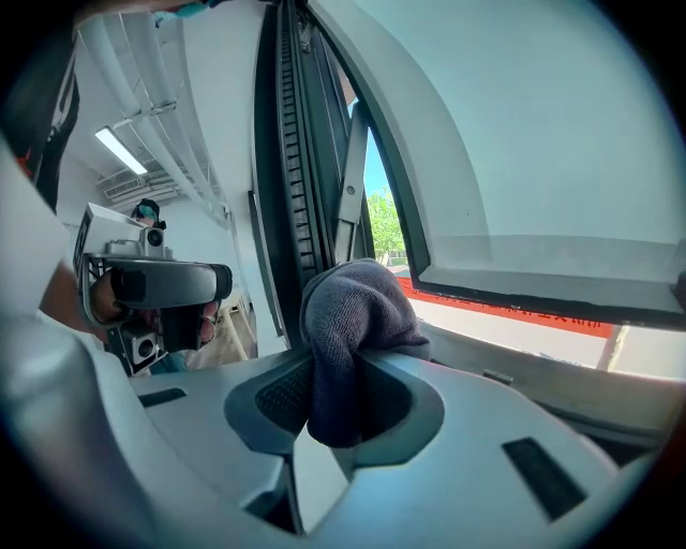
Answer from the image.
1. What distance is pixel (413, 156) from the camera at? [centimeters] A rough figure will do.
19 centimeters
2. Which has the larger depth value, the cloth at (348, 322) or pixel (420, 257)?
Pixel (420, 257)
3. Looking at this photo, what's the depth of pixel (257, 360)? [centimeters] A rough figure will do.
8 centimeters
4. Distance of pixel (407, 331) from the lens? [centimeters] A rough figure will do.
10 centimeters
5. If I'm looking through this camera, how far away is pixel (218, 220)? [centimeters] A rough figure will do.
246 centimeters
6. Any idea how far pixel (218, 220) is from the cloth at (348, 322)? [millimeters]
3414 millimeters
